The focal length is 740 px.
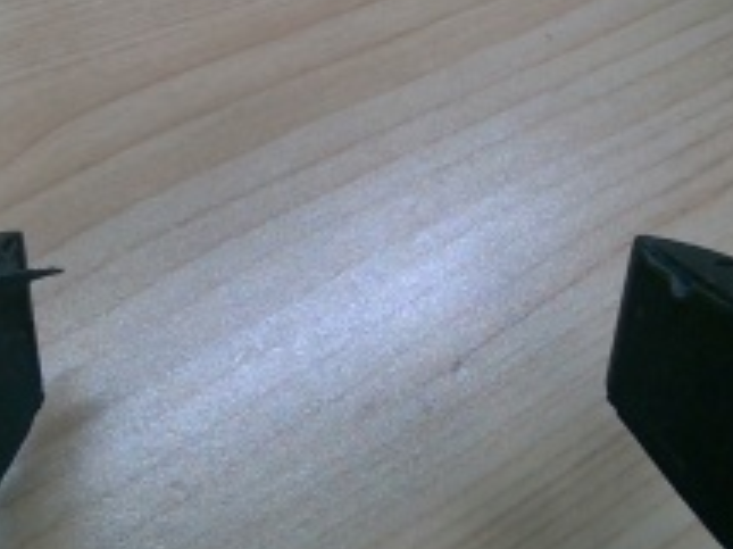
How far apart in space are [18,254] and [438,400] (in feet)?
0.226

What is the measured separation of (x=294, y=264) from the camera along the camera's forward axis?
12.9cm

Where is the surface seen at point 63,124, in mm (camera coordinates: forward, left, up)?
(132, 56, 28)

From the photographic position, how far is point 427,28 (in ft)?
0.536

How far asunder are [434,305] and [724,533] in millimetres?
58

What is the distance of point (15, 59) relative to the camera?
0.447ft

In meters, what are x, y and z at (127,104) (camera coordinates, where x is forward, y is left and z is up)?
(0.137, 0.046, 0.033)

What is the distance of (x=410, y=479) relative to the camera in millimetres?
115

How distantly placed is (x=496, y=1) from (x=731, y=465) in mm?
121

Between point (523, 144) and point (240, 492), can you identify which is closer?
point (240, 492)

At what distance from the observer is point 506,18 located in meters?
0.170

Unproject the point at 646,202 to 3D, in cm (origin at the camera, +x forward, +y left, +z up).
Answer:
(15.2, -5.4, 1.4)

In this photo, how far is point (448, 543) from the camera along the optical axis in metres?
0.112

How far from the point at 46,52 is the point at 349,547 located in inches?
4.24

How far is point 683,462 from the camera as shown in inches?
3.60

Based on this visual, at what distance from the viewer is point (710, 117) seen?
16.8 centimetres

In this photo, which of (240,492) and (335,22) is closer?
(240,492)

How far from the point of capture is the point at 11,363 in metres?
0.085

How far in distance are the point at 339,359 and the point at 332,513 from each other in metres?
0.025

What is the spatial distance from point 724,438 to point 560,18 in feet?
0.383

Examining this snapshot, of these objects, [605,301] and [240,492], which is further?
[605,301]
